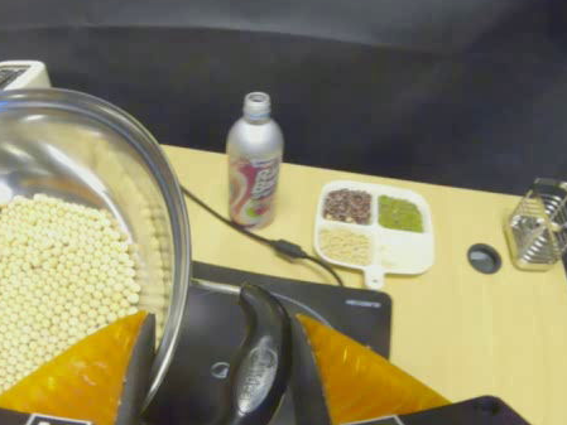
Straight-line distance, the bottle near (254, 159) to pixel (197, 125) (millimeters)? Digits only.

340

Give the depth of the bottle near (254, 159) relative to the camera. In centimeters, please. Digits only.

44.9

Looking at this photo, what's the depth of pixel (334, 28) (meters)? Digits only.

0.572

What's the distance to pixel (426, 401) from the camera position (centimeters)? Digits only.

9.5

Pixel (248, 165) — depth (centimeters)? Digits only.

45.5

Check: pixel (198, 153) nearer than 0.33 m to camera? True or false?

False

